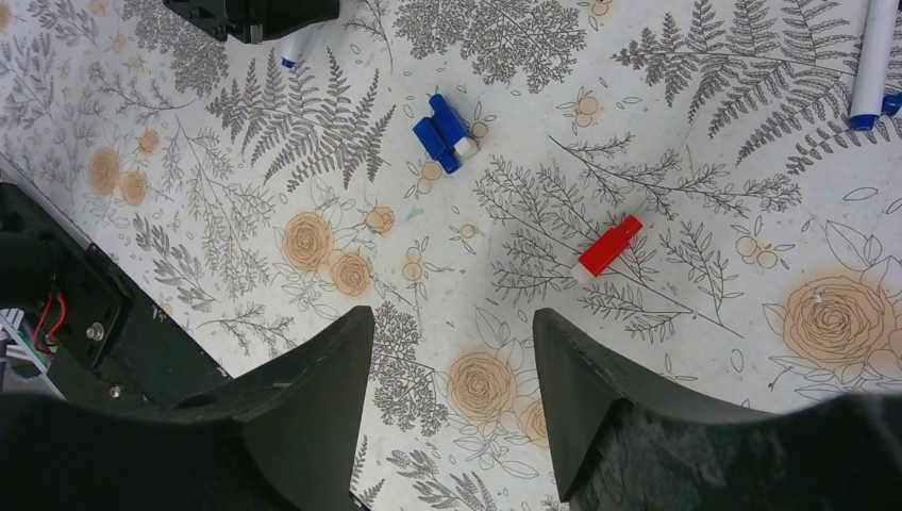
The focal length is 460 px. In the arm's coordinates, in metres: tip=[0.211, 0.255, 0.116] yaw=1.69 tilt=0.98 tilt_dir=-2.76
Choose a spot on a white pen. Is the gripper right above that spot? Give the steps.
White pen: pixel (869, 89)
Where the gripper would land: (527, 304)
Error right in the picture ≈ 0.152 m
Error up in the picture ≈ 0.094 m
Picture right, in the arm's axes = (cos(yaw), sin(yaw)) = (cos(1.69), sin(1.69)) = (-0.119, 0.993)
Picture up, in the arm's axes = (-sin(yaw), cos(yaw)) = (-0.993, -0.119)
Move = error right × picture right + error up × picture up = 0.152 × (-0.119, 0.993) + 0.094 × (-0.993, -0.119) = (-0.111, 0.140) m
Target = tip + move = (0.211, 0.255) + (-0.111, 0.140) = (0.100, 0.395) m
Length of the move = √((-0.111)² + 0.140²) = 0.179 m
Lined up (within 0.02 m)? 0.179 ≥ 0.02, so no
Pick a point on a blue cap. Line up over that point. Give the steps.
Blue cap: pixel (863, 121)
Where the gripper would land: (527, 304)
Error right in the picture ≈ 0.151 m
Error up in the picture ≈ 0.081 m
Picture right, in the arm's axes = (cos(yaw), sin(yaw)) = (cos(1.69), sin(1.69)) = (-0.119, 0.993)
Picture up, in the arm's axes = (-sin(yaw), cos(yaw)) = (-0.993, -0.119)
Move = error right × picture right + error up × picture up = 0.151 × (-0.119, 0.993) + 0.081 × (-0.993, -0.119) = (-0.098, 0.140) m
Target = tip + move = (0.211, 0.255) + (-0.098, 0.140) = (0.113, 0.395) m
Length of the move = √((-0.098)² + 0.140²) = 0.171 m
Lined up before moving (within 0.02 m)? 0.171 ≥ 0.02, so no
